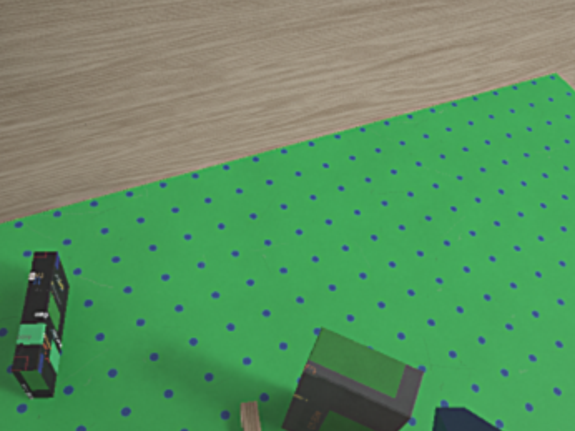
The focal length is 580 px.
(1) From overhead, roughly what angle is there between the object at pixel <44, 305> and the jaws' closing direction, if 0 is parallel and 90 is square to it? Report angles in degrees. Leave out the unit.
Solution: 84
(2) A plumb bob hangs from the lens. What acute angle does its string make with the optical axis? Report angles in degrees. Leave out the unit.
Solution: 38
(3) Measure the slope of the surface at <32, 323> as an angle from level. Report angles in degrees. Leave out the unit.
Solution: 0
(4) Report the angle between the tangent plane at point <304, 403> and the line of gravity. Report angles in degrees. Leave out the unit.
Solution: 0
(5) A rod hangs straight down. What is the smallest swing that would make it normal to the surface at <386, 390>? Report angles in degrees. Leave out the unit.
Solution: 0
